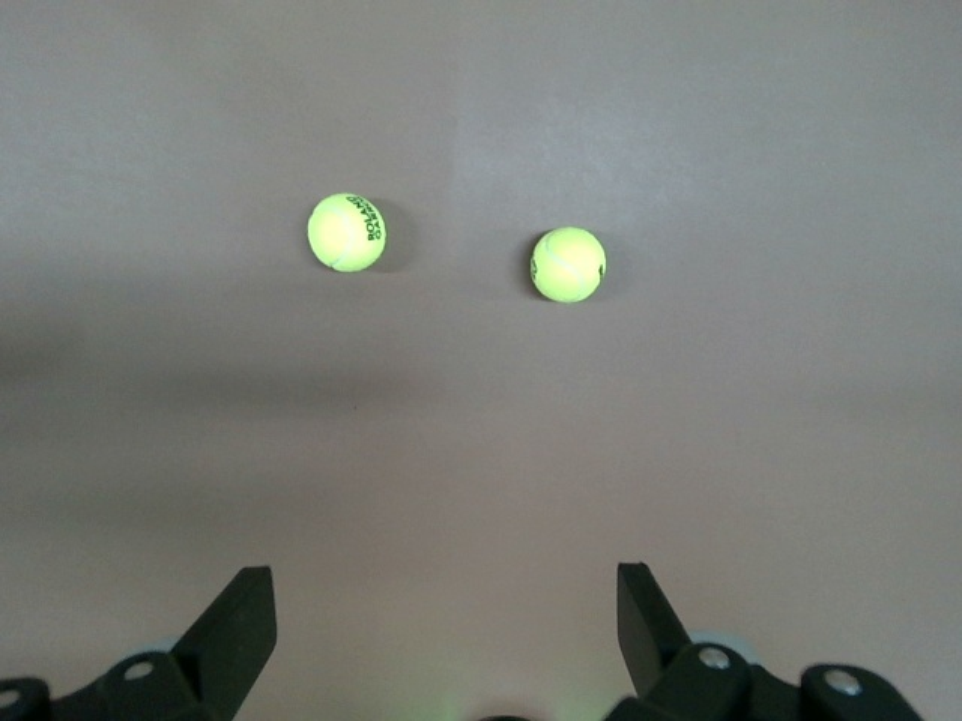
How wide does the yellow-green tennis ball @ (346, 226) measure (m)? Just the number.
0.067
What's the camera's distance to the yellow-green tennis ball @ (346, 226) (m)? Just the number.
0.489
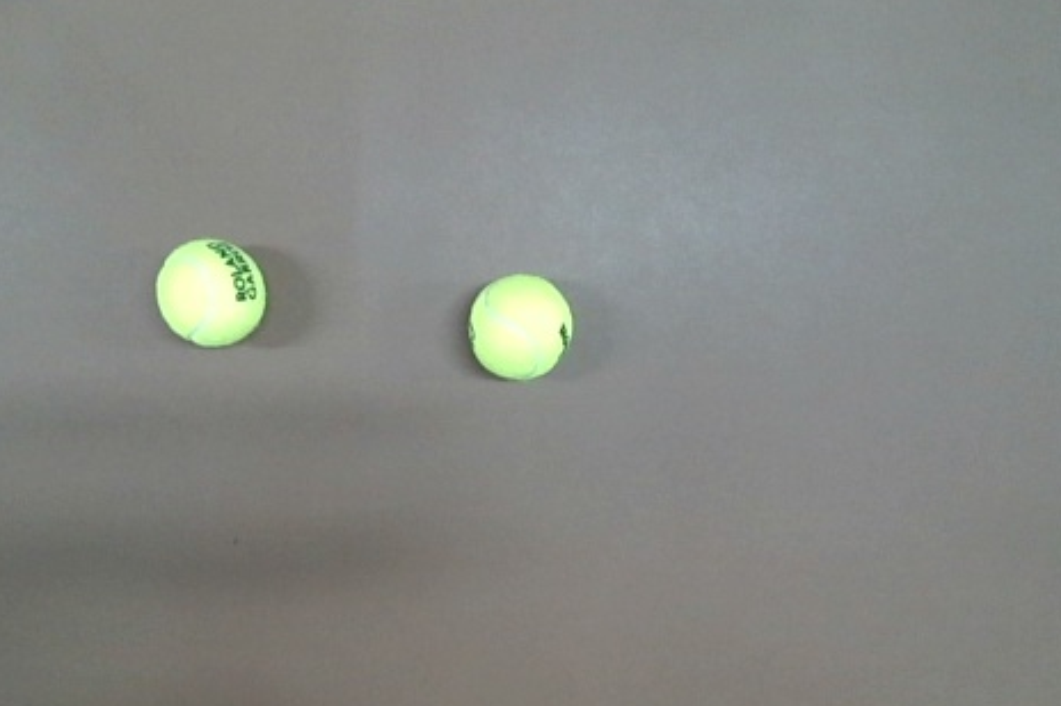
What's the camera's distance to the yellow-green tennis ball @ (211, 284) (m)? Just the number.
0.542
